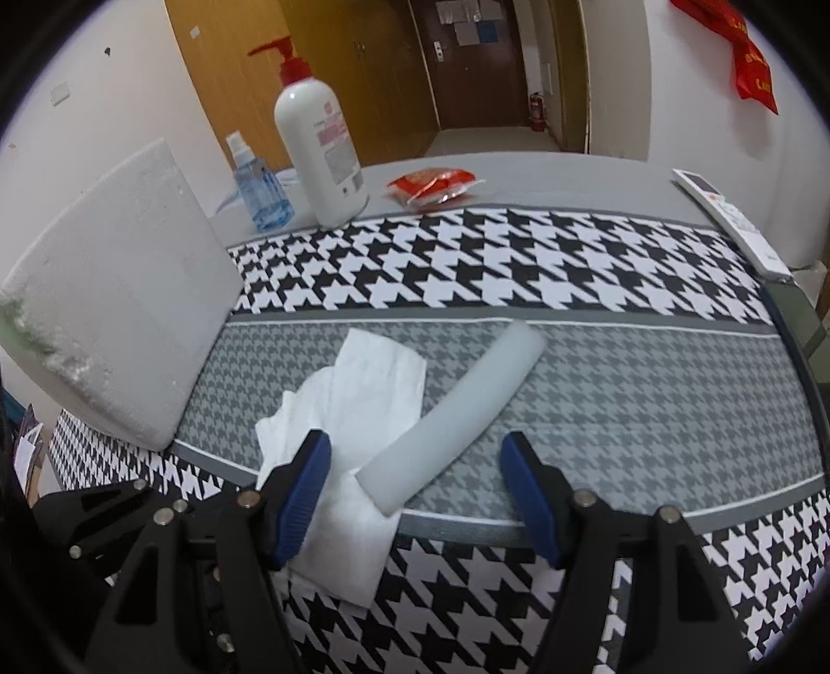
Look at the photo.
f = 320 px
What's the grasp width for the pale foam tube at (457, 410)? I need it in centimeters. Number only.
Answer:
2.3
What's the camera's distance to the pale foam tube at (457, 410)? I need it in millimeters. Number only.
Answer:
131
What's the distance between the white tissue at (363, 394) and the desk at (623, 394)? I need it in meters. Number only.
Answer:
0.126
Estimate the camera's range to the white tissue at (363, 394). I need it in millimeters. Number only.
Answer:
150
